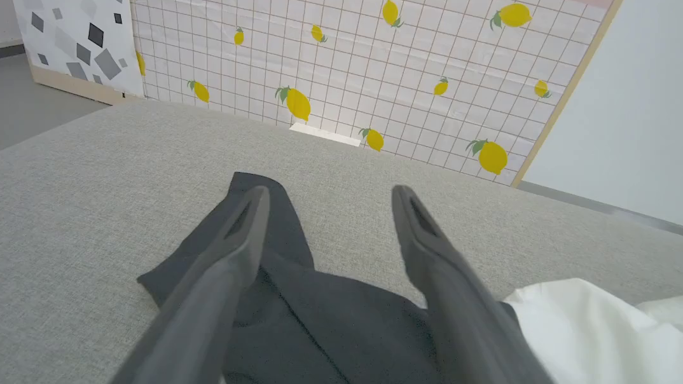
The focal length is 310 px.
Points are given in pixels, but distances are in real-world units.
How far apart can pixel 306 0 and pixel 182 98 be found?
1.712 feet

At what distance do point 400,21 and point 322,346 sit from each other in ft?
2.51

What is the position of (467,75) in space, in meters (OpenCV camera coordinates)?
(0.310, -0.289, 0.785)

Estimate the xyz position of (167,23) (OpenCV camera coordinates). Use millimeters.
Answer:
(-514, -498, 859)

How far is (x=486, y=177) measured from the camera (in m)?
0.91

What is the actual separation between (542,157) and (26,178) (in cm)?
119.5

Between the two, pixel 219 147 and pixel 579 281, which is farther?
pixel 219 147

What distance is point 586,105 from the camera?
3.009 ft

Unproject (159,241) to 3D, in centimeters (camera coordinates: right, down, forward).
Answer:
(-14.4, 3.9, 23.9)

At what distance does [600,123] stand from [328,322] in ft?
3.57

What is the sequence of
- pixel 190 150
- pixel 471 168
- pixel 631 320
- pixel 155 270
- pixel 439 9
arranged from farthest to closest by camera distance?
pixel 471 168 → pixel 439 9 → pixel 190 150 → pixel 631 320 → pixel 155 270

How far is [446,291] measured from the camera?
0.07 meters

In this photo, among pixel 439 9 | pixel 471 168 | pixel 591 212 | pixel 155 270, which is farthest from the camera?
pixel 471 168

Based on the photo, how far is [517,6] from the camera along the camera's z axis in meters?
0.69

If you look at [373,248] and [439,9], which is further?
[439,9]

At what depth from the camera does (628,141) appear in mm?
947

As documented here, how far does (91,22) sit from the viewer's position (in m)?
0.89

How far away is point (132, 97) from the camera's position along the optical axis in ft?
3.29

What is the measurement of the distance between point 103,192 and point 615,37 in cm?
114.9

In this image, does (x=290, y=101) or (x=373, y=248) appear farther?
(x=290, y=101)

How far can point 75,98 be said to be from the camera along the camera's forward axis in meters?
1.05

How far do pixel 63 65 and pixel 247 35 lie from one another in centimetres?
74.5

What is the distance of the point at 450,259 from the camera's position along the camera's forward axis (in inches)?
3.21
